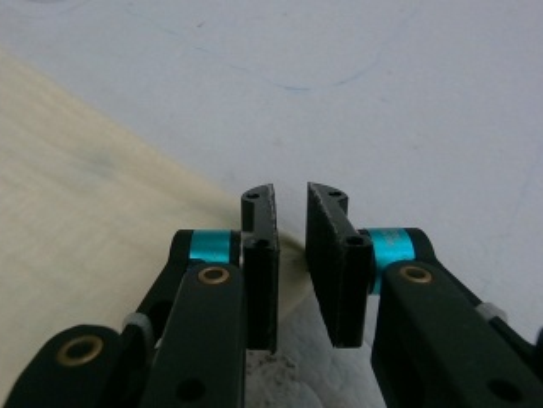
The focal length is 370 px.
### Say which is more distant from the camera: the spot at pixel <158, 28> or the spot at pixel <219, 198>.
the spot at pixel <158, 28>

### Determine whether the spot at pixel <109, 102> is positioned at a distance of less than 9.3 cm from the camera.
no

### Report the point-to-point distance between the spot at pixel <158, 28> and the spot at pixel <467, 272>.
15.8 cm

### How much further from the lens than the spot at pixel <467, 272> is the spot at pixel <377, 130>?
2.7 cm

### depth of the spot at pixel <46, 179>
12.2 cm

